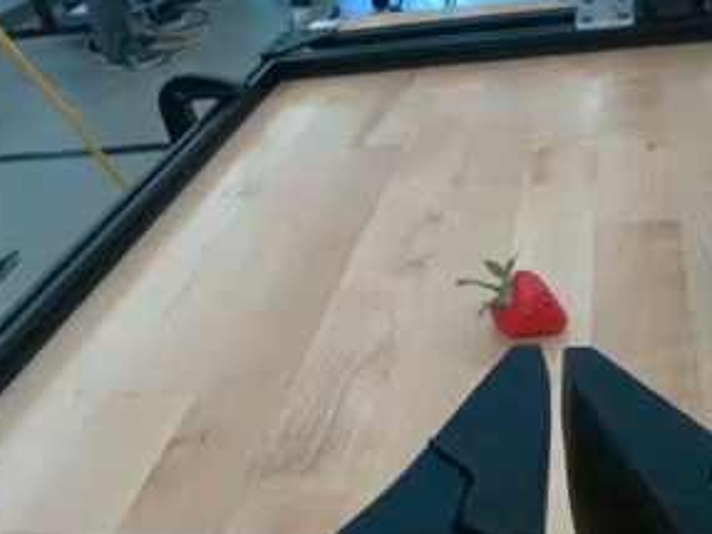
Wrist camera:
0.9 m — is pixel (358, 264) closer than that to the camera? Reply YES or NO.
YES
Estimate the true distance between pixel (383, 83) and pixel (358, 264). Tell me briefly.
Just about 0.284 m.
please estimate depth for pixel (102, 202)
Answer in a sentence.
It's roughly 2.629 m from the lens.
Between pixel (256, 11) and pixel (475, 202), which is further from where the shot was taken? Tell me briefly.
Pixel (256, 11), I'd say.
